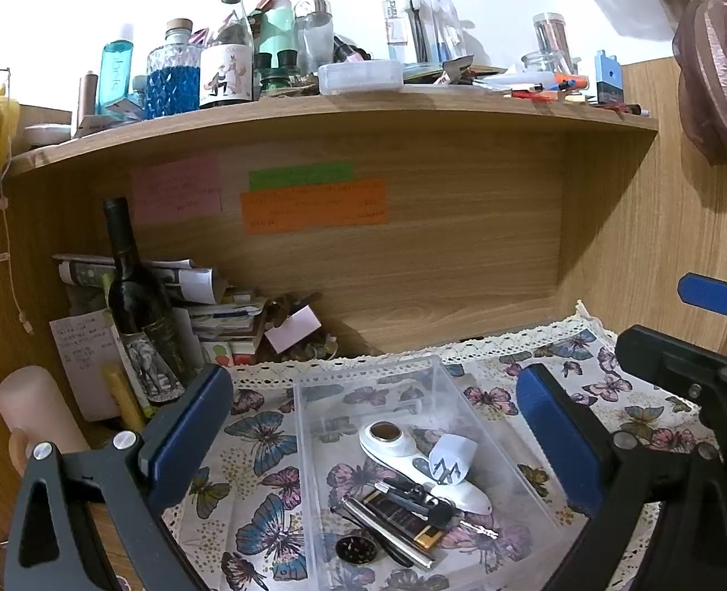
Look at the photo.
camera to the black-and-gold case near (402, 514) distance pls
[cm] Answer: 25.1
Which one's nearer, the dark wine bottle near (137, 299) or the butterfly-print cloth near (257, 445)? Answer: dark wine bottle
Is the round black disc near (355, 550) set back farther from the camera than pixel (155, 273)? Answer: No.
The dark wine bottle near (137, 299) and the white plug adapter near (451, 459): distance, in cm? Answer: 33.4
Tell me how much more distant pixel (370, 48) is than the wooden shelf near (318, 115). [cm] Answer: 16.6
Distance, the wooden shelf near (318, 115) to the black-and-gold case near (402, 514), in cm? Answer: 33.9
How far is the round black disc near (355, 550) to the butterfly-print cloth near (257, 445), in cm? Answer: 17.5
Is the white plug adapter near (451, 459) nearer the camera than pixel (406, 1) is? Answer: Yes.
